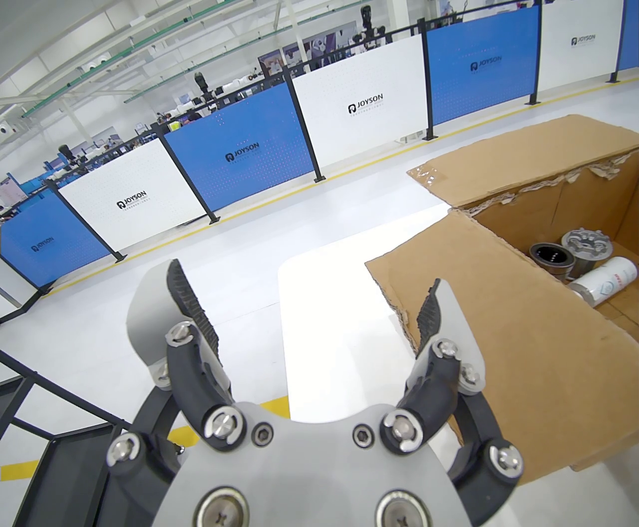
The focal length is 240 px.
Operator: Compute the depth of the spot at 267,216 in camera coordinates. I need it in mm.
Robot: 2462 millimeters
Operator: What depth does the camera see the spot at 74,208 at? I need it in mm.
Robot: 2486 millimeters
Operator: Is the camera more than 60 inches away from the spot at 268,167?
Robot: Yes
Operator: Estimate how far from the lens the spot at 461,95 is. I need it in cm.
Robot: 248.8 centimeters
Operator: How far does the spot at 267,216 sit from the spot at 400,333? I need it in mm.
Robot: 2274 millimeters
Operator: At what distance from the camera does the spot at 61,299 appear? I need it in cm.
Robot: 256.0 centimeters
